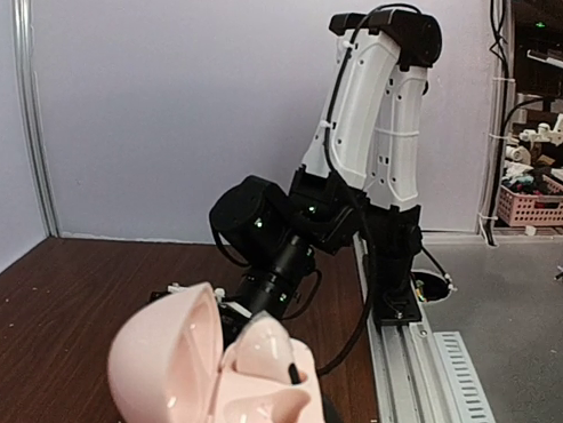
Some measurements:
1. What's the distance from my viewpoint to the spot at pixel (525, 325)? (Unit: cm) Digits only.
47.0
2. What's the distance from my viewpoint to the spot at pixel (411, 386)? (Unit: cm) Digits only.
39.6
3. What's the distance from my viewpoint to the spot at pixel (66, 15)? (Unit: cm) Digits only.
67.6
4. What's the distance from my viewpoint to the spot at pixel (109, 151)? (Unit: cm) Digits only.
77.8
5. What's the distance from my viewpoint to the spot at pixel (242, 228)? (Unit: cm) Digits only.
34.1
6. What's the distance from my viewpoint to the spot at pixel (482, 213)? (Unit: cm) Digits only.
74.2
